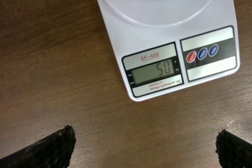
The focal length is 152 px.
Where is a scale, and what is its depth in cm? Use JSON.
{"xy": [204, 51], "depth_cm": 18.9}
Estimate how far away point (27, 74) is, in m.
0.202
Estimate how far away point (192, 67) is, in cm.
19.4
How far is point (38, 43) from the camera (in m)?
0.196
